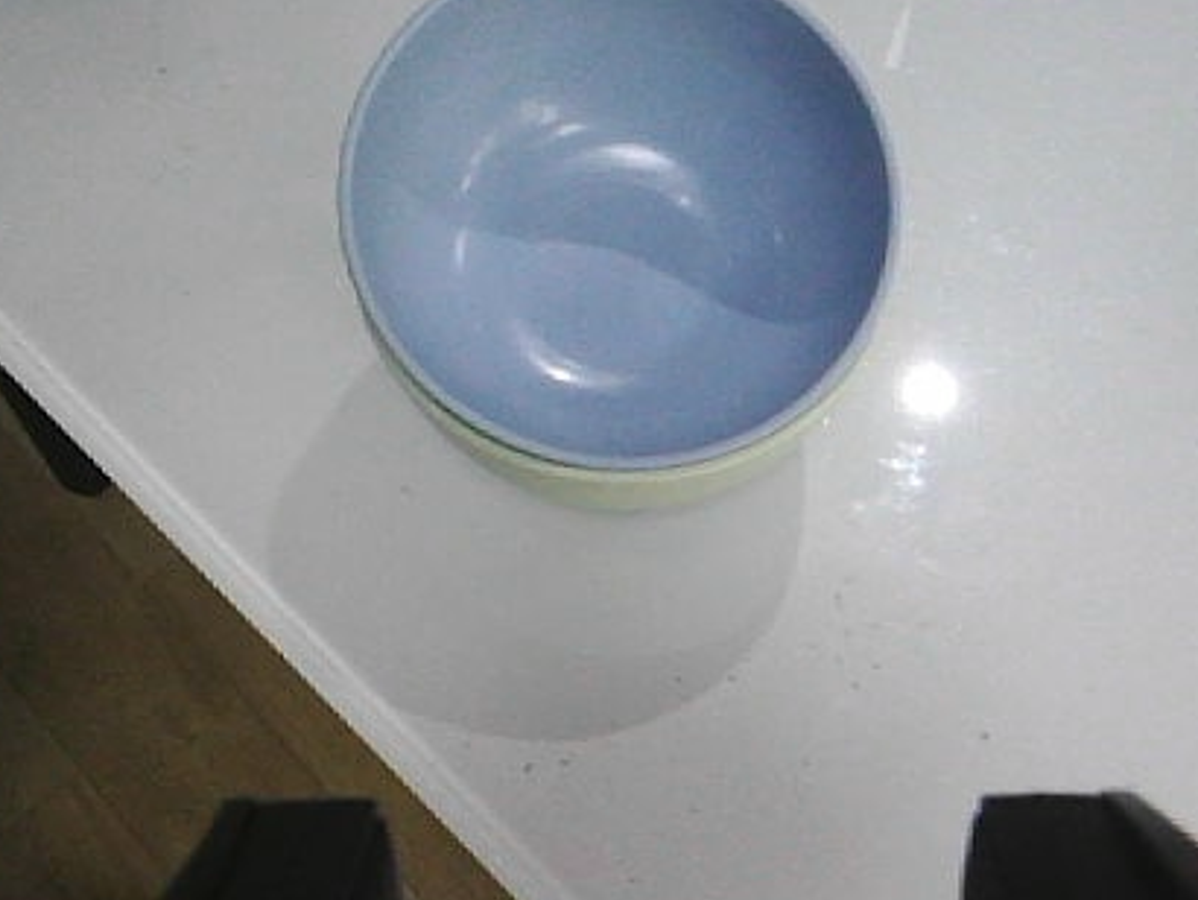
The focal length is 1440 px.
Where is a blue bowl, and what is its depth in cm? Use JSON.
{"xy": [615, 179], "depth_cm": 39.6}
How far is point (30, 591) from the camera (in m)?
1.105
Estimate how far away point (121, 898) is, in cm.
100.9
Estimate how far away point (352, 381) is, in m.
0.405
